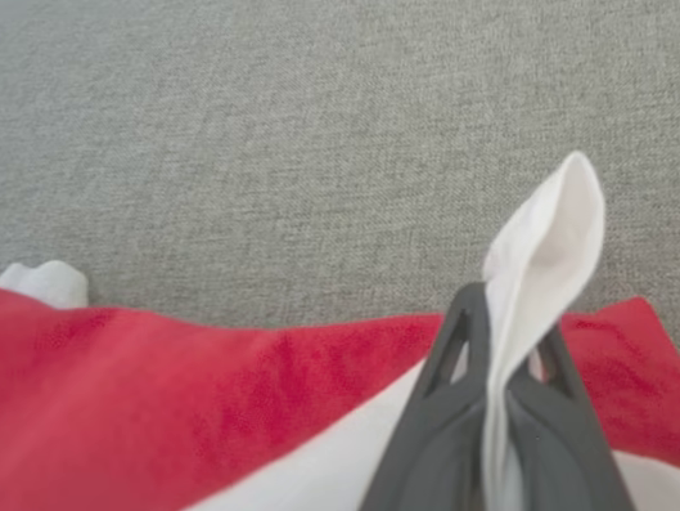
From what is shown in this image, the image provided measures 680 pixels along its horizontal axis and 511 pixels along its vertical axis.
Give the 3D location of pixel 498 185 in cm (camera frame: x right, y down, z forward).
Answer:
(3.6, -1.6, 14.3)

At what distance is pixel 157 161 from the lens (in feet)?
0.634

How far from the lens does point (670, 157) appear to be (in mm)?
127

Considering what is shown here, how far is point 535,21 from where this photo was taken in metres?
0.163

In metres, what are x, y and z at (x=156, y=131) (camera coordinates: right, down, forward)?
(-0.051, -0.036, 0.201)

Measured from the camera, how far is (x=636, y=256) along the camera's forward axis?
0.121 metres

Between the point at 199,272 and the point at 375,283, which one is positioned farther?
the point at 199,272

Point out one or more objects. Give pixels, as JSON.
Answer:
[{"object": "garment", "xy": [546, 234]}]

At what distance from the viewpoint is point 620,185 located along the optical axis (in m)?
0.129

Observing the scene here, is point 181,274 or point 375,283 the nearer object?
point 375,283

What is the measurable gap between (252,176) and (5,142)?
0.315ft

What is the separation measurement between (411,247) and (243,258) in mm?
42

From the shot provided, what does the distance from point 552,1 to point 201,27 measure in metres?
0.117

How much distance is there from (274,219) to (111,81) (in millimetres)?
94

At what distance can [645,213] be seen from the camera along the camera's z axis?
0.406 feet

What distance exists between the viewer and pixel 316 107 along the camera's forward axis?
0.179 metres

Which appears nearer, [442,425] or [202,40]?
[442,425]

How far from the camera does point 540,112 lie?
0.483ft
